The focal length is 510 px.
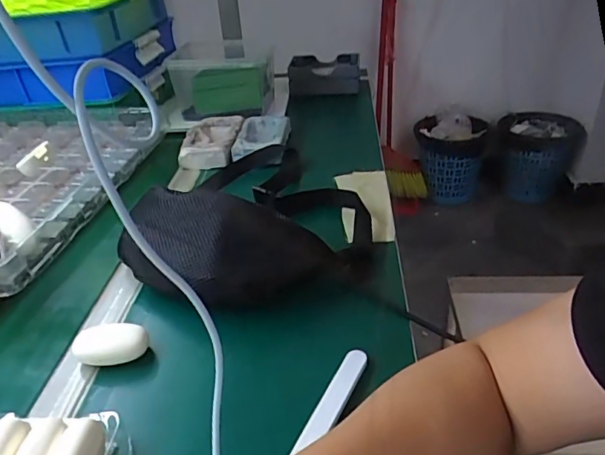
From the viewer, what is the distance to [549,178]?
5.480 ft

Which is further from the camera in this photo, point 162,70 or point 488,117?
point 488,117

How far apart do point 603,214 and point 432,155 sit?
0.576 metres

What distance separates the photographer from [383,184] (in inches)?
28.97

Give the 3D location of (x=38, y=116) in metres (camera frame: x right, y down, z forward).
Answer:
(-0.454, -0.190, 0.871)

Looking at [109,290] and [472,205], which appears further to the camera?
[472,205]

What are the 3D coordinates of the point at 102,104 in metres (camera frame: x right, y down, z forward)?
(-0.326, -0.200, 0.827)

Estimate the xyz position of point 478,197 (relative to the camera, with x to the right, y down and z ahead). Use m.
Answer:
(0.608, -0.104, 1.755)

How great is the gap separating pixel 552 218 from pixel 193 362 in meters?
1.549

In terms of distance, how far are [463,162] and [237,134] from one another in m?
1.083

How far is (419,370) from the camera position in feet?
1.230

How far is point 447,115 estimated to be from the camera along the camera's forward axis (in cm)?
170.7

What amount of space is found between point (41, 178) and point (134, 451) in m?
0.433

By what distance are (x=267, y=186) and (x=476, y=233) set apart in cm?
122.1

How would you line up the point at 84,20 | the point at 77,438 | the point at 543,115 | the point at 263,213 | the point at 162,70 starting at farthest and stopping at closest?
1. the point at 543,115
2. the point at 162,70
3. the point at 84,20
4. the point at 263,213
5. the point at 77,438

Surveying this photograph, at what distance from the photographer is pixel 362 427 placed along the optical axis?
317mm

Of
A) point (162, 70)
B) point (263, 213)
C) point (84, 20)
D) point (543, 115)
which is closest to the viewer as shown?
point (263, 213)

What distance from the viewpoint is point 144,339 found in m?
0.487

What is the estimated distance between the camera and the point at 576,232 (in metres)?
1.676

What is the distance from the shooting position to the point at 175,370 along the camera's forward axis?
0.478 meters

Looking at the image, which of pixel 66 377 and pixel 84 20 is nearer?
pixel 66 377

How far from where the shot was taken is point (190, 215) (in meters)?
0.541

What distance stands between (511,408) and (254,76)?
28.92 inches
